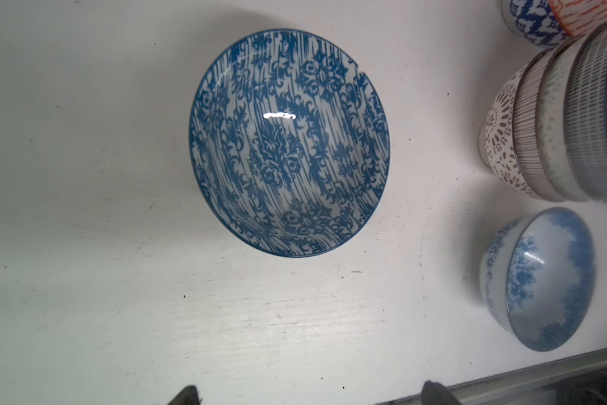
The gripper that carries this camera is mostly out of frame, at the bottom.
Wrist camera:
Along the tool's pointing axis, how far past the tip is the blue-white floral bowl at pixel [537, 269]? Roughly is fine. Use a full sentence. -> Ignoring sideways offset, the blue-white floral bowl at pixel [537, 269] is ahead of the fingertips along the tool axis by 19 centimetres.
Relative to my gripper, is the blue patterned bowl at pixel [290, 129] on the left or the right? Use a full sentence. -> To bring the tool in line with the blue patterned bowl at pixel [290, 129], nudge it left.
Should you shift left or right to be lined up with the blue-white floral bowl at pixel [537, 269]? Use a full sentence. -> Measured against the claw, the blue-white floral bowl at pixel [537, 269] lies right.
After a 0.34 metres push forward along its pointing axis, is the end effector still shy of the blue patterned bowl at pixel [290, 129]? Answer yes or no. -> no
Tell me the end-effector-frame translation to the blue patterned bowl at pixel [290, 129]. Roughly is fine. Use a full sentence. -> Using the gripper's own axes, the move from the fingertips to the blue patterned bowl at pixel [290, 129] is 2 centimetres left, 6 centimetres up and 15 centimetres forward.
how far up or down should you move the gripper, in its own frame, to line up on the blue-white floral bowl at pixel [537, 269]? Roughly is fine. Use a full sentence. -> In the gripper's frame, the vertical correction needed to align with the blue-white floral bowl at pixel [537, 269] is 7 centimetres down.
